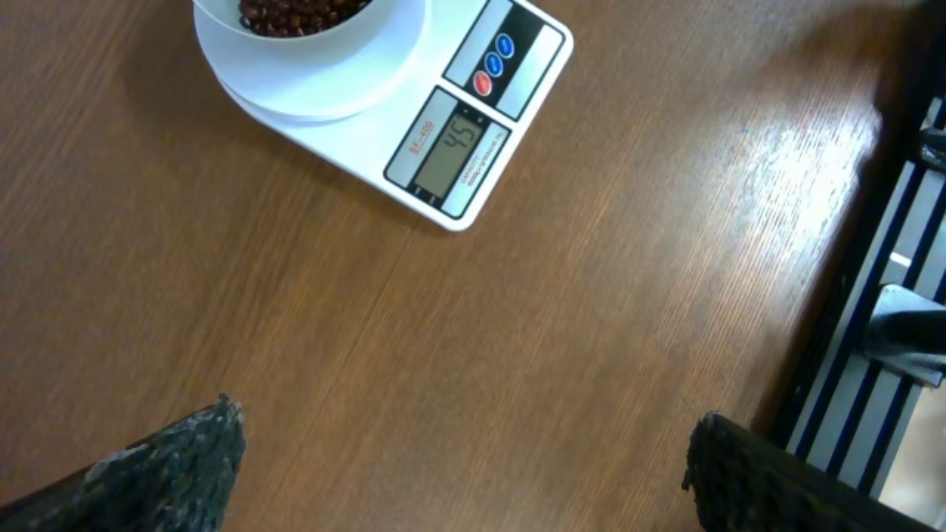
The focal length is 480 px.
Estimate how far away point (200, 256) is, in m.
0.311
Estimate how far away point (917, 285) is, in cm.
29.4
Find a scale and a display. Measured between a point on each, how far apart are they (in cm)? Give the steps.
Scale: pixel (408, 102), depth ≈ 29.7 cm
Display: pixel (461, 135), depth ≈ 30.0 cm
Offset across the image ≈ 3.8 cm
Depth offset = 30.0 - 29.7 = 0.3 cm
Straight-line distance = √(offset across the image² + depth offset²) = √(3.8² + 0.3²) = 3.8 cm
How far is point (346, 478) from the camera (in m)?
0.297
